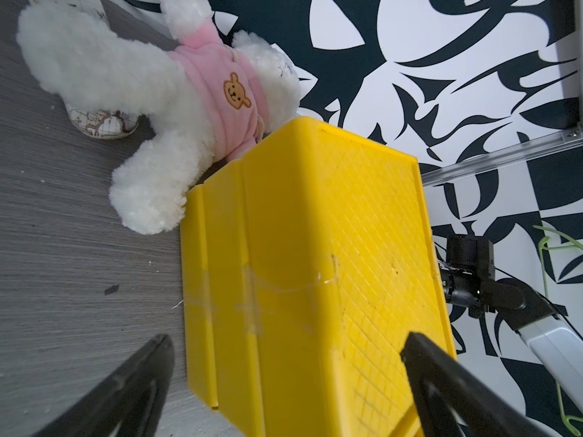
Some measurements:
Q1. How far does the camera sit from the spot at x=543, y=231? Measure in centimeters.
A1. Roughly 62.1cm.

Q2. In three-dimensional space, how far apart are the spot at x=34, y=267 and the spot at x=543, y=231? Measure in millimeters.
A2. I'd say 941mm.

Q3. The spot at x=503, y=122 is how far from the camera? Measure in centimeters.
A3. Estimated at 58.6cm.

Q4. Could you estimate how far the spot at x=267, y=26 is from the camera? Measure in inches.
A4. 14.3in or so.

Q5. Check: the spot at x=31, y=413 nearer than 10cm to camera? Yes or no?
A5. no

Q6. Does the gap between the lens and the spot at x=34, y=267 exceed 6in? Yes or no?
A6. yes

